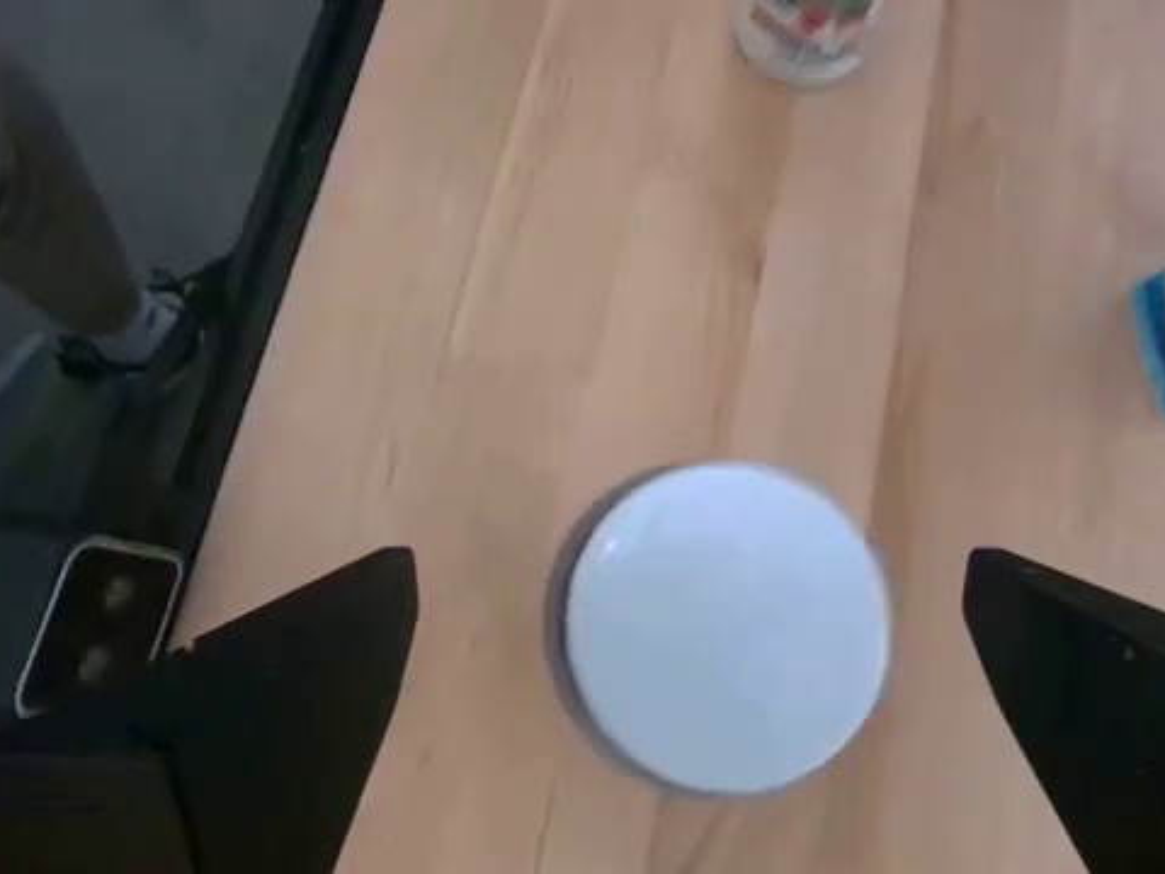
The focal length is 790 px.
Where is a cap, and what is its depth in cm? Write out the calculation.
Position in the image: (722, 625)
Edge pixels: (719, 462), (719, 795)
Size in pixels = 795 − 462 = 333 px
Real size ≈ 4.9 cm
Depth = focal length × real size / size in pixels = 790 × 4.9 / 333 = 11.6 cm
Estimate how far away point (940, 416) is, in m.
0.244
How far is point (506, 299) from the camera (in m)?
0.252
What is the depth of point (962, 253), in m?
0.257
